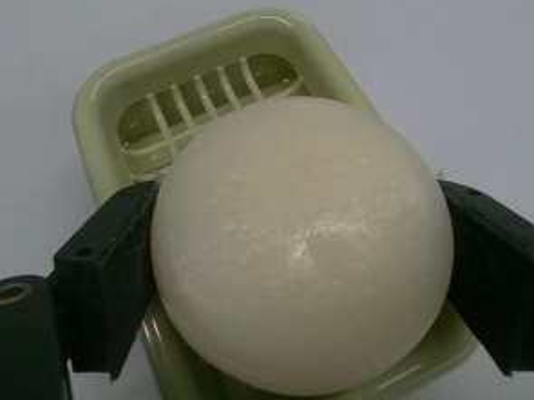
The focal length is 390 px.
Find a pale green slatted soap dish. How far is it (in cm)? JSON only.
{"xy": [259, 57], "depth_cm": 13.9}
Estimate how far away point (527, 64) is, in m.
0.16
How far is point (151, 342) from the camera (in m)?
0.09
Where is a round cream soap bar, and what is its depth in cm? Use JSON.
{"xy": [303, 234], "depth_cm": 7.1}
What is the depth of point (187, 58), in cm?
13.0
